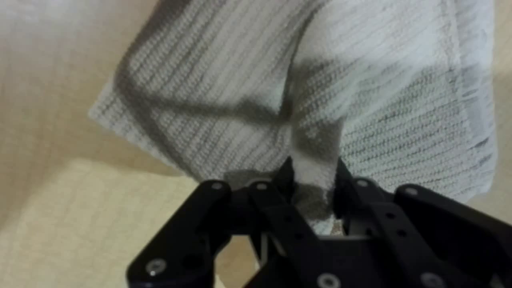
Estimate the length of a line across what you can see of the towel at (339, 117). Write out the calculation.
Real size ≈ 22.4 cm
Edges: (92, 117), (493, 117)
Apparent size = 493 - 92 = 401 px
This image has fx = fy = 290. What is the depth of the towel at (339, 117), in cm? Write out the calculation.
Distance = focal length * real size / apparent size = 290 * 22.4 / 401 = 16.2 cm
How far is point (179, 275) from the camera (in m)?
0.080
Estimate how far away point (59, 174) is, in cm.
15.5
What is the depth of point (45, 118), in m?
0.145
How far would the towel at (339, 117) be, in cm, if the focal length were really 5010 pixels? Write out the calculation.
Distance = focal length * real size / apparent size = 5010 * 22.4 / 401 = 279.9 cm
